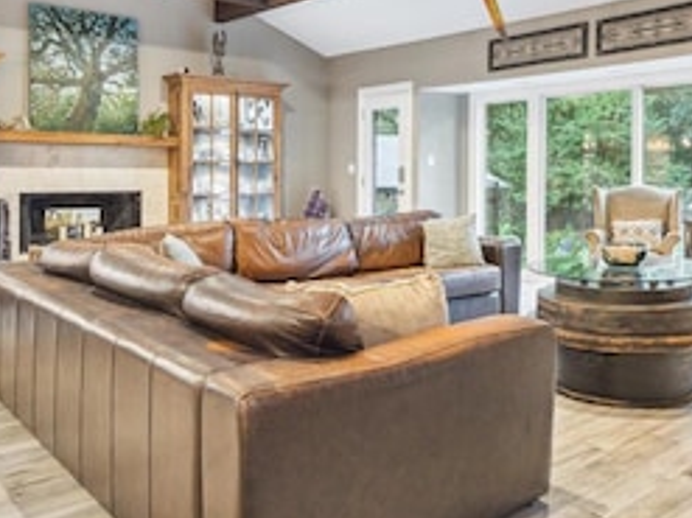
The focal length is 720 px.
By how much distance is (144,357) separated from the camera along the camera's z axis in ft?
7.36

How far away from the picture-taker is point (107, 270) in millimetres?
2922

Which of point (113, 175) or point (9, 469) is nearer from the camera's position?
point (9, 469)

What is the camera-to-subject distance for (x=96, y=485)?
2746 mm

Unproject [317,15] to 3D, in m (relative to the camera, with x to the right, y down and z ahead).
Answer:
(-0.24, -2.62, 7.77)

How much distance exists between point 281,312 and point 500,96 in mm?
6025

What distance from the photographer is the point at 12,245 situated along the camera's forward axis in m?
7.19

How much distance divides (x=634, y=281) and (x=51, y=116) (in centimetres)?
586

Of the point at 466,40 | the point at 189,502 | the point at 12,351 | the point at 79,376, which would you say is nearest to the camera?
the point at 189,502

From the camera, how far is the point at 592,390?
11.1ft

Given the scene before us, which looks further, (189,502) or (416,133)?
(416,133)

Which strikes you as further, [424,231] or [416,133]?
[416,133]

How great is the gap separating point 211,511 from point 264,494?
197 mm

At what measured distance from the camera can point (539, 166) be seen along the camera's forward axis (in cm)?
704

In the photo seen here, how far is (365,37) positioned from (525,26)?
7.29 feet

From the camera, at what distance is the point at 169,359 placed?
2.12 m

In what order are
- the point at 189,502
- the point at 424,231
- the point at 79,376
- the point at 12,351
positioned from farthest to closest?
1. the point at 424,231
2. the point at 12,351
3. the point at 79,376
4. the point at 189,502

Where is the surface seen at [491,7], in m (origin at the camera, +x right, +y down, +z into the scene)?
(1.16, -2.00, 5.42)

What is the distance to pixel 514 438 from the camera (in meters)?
2.28

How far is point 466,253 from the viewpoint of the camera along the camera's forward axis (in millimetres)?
5190

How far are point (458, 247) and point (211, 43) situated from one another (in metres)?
4.20

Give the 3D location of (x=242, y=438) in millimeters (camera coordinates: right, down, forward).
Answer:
(-203, 392, 1779)

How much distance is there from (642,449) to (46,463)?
231 cm
